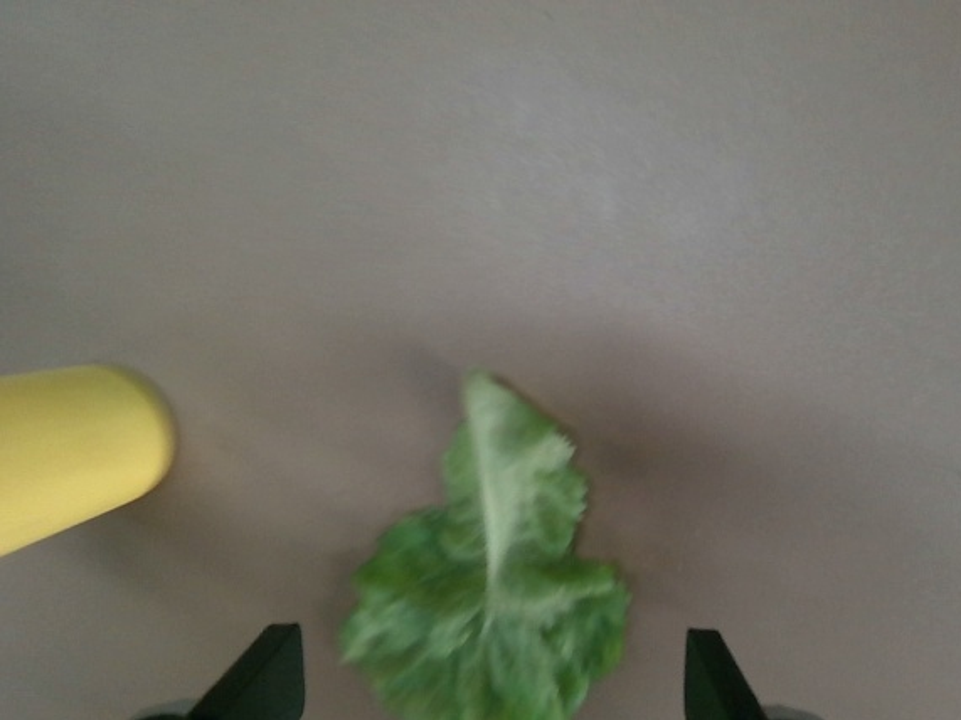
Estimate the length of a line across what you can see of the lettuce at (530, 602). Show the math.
Physical size ≈ 11.1 cm
Opposite edges: (395, 524), (619, 653)
Size in the image = sqrt((619 - 395)^2 + (653 - 524)^2) = 258 px
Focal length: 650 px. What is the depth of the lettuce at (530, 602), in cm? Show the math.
Depth = focal length * physical size / size in the image = 650 * 11.1 / 258 = 28.0 cm
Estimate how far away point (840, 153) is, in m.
0.236
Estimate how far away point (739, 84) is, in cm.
23.6
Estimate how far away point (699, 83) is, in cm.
23.7
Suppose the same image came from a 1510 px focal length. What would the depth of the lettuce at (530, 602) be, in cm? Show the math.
Depth = focal length * physical size / size in the image = 1510 * 11.1 / 258 = 65.0 cm
